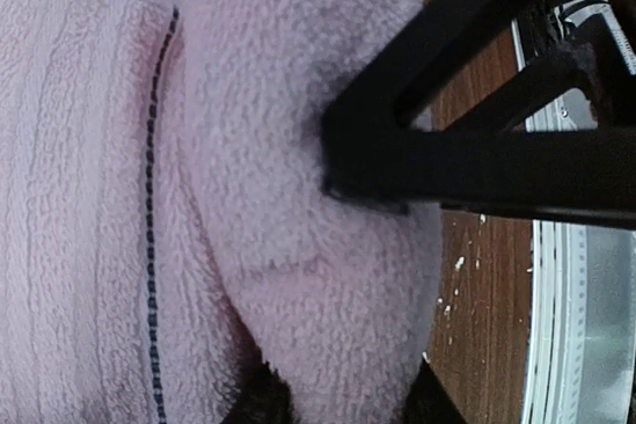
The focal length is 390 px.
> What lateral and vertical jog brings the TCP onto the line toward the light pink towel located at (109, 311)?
2.1in left, 1.0in up
